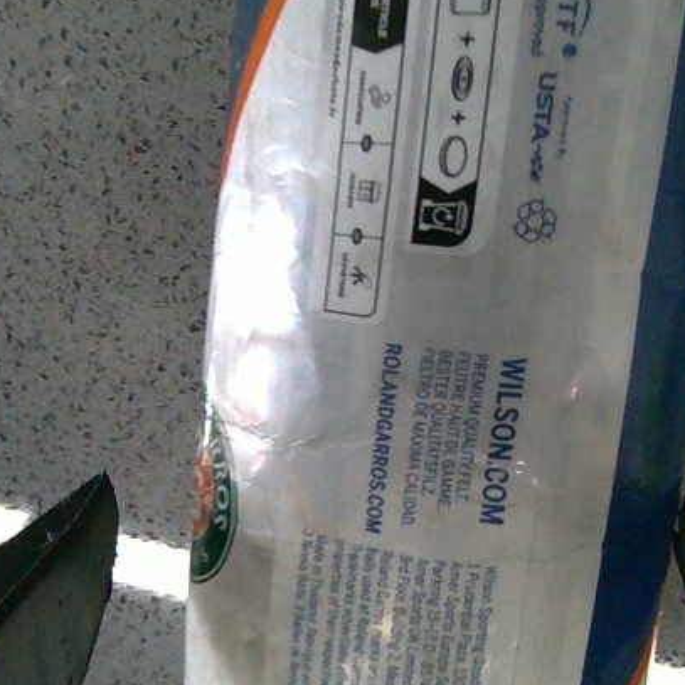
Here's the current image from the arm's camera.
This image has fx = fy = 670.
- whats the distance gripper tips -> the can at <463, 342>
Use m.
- Looks like 0.035 m.
